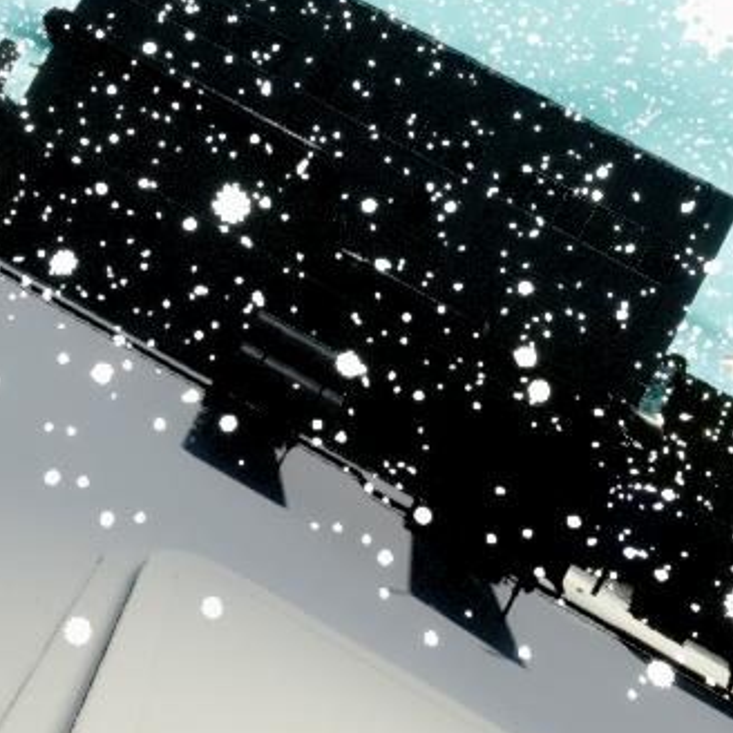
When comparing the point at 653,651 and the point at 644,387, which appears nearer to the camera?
the point at 653,651

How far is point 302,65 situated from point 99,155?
8286 mm

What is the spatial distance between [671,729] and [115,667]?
45.8ft

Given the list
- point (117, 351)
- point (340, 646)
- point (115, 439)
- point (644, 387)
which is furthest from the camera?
point (644, 387)

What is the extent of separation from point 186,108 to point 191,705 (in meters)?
23.4

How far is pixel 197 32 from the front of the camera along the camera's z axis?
24.8m

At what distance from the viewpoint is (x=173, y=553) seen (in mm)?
7811

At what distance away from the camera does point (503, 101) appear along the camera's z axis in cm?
2677

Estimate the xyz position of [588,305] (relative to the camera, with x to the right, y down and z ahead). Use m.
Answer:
(7.77, -2.47, 27.83)

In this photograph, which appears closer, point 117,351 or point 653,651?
point 117,351

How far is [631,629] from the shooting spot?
25471 millimetres

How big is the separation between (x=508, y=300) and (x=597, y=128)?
718 centimetres

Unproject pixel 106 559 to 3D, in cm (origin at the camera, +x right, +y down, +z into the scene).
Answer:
(-264, 191, 719)

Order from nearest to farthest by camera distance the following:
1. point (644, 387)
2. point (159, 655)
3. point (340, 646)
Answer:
point (159, 655)
point (340, 646)
point (644, 387)

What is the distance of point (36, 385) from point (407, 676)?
754 centimetres

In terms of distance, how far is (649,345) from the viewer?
28.1 meters

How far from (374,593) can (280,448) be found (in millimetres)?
9271

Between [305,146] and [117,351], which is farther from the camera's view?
[305,146]

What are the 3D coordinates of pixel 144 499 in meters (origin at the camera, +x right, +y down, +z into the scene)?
(-3.10, 1.80, 9.85)

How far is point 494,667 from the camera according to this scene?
12.7 metres

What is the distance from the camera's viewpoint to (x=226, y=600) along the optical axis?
7.63 metres

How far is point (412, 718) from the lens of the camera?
7.80 m

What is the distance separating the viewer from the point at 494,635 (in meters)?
14.7
